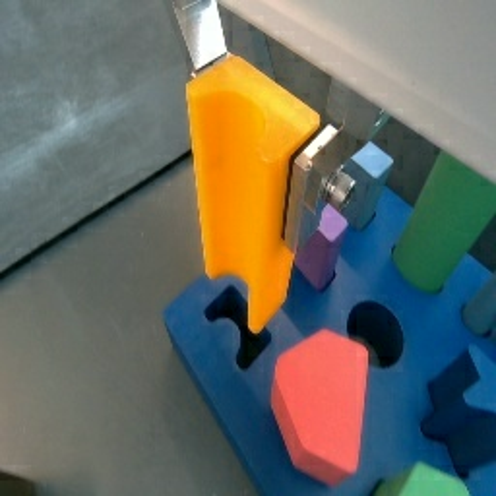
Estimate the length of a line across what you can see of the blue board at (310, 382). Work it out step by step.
Actual size ≈ 19.9 cm
Endpoints: (222, 424), (460, 311)
Apparent size = √((460 − 222)² + (424 − 311)²) = 263 px
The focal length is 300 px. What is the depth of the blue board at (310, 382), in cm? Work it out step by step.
Distance = focal length × actual size ÷ apparent size = 300 × 19.9 ÷ 263 = 22.7 cm
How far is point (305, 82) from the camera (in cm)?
40.4
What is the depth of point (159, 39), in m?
0.384
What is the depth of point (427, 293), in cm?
25.0
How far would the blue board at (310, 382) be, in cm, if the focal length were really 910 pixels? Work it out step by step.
Distance = focal length × actual size ÷ apparent size = 910 × 19.9 ÷ 263 = 68.9 cm
